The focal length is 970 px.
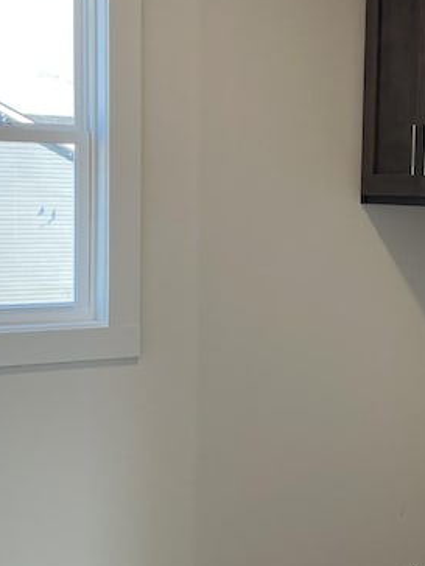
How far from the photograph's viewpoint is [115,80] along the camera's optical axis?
265 centimetres

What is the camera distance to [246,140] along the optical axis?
9.33 feet

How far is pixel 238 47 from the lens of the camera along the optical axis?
2.80 m

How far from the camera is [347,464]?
3.08 meters

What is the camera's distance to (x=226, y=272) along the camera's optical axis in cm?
286

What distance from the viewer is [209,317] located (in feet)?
9.36

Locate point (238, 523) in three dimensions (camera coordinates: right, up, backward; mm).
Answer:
(83, -725, -2957)

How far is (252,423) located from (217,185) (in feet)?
2.39

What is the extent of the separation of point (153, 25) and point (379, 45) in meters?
0.70

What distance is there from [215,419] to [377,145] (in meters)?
0.96

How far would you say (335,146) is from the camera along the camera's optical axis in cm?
296

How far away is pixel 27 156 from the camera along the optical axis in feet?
8.82

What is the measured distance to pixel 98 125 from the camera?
107 inches

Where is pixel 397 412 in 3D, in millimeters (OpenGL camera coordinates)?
(607, -425, -3136)

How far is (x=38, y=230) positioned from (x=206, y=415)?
2.38 feet

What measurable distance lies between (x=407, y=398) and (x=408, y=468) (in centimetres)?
24

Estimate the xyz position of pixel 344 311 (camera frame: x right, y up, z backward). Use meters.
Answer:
(0.42, -0.09, -3.02)

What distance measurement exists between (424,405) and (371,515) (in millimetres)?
398
